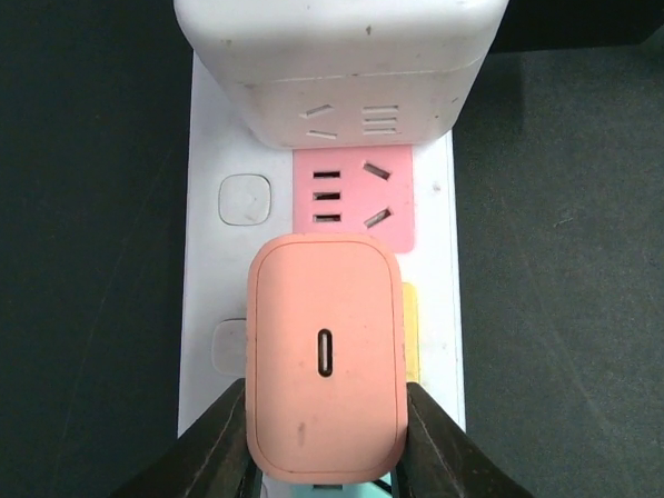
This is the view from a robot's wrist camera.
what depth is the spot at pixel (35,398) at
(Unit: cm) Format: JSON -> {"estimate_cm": 15.3}
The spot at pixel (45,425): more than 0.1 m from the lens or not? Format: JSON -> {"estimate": true}
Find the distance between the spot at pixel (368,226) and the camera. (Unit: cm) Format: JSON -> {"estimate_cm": 12.2}
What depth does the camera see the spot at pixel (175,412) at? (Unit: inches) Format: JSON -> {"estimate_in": 5.8}
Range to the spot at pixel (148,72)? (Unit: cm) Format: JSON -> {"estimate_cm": 16.8}
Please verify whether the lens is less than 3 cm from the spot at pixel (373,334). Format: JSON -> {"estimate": false}
